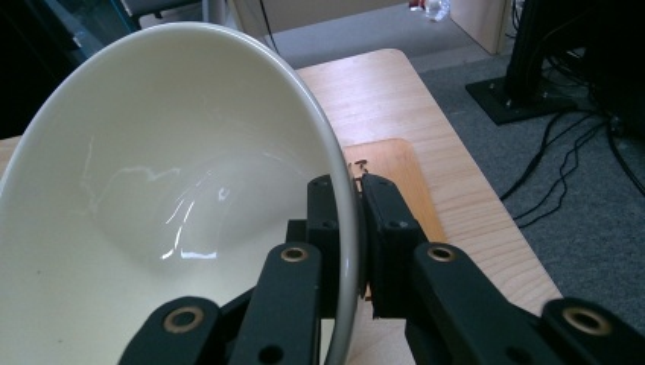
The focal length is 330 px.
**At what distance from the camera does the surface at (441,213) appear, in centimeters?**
It's about 22.7 cm away.

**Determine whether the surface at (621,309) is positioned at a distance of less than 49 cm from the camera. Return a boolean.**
False

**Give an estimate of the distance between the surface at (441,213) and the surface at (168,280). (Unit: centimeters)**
It comes to 17.5 cm.

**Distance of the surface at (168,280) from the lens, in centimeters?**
The surface at (168,280) sits about 17.5 cm away.

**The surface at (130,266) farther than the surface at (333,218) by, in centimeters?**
About 9.4 cm.

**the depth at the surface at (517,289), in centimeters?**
About 18.2 cm.

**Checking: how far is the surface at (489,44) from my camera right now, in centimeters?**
Roughly 164.7 cm from the viewpoint.

